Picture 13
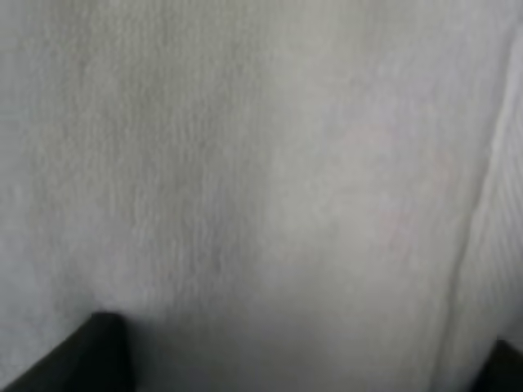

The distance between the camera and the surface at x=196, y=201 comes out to 10.1 cm.
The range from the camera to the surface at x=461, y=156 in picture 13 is 9.8 cm.
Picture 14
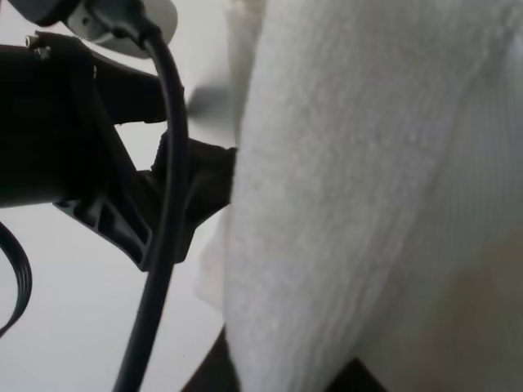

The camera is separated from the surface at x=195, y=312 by 29.6 cm.
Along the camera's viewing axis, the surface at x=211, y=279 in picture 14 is 28.5 cm out.
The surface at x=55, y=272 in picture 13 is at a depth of 10.8 cm.
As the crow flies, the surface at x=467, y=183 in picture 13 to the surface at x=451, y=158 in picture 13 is 0.6 cm.
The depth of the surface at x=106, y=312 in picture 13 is 10.9 cm.
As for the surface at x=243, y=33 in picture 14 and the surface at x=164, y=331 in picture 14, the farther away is the surface at x=164, y=331 in picture 14.
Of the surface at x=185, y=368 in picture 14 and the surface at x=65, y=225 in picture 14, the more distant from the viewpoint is the surface at x=65, y=225 in picture 14.
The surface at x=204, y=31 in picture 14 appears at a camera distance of 28.2 cm.
